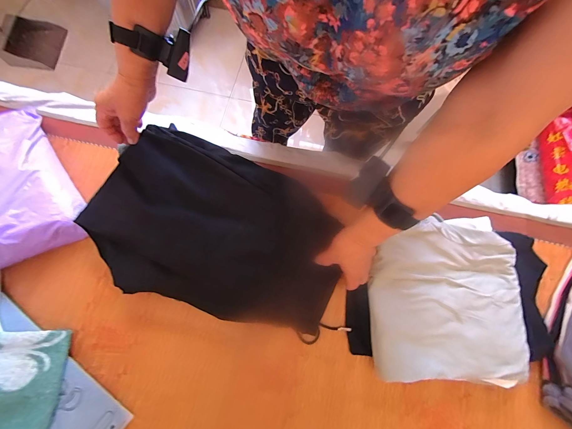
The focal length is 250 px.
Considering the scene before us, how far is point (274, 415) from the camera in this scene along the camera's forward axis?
433mm

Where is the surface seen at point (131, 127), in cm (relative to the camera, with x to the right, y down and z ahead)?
(-25.7, -14.4, 41.6)

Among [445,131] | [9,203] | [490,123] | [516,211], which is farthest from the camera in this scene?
[516,211]

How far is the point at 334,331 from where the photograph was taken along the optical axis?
1.538 ft

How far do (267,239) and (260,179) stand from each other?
11.7cm

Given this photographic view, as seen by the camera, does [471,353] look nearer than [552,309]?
Yes

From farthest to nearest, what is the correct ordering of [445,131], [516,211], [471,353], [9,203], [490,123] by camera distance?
[516,211], [9,203], [471,353], [445,131], [490,123]

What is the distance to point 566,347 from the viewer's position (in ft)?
1.400

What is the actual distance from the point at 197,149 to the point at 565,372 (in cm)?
73.4

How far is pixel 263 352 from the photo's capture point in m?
0.458

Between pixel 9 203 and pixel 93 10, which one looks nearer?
pixel 9 203

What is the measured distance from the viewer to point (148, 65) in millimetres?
378

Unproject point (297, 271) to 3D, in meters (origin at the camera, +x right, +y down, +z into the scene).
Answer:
(0.022, 0.112, 0.493)

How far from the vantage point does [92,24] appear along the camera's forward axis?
130.8 centimetres

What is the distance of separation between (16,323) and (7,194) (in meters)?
0.228

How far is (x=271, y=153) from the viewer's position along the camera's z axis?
0.564 metres

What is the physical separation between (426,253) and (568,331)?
0.276 m

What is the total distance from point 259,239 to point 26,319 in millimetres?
438

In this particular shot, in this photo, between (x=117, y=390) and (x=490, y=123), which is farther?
(x=117, y=390)

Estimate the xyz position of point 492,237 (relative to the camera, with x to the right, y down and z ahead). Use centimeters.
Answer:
(36.9, 4.1, 44.9)

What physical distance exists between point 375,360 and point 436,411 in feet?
0.463

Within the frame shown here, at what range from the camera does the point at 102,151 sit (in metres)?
0.558

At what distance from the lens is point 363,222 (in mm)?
350
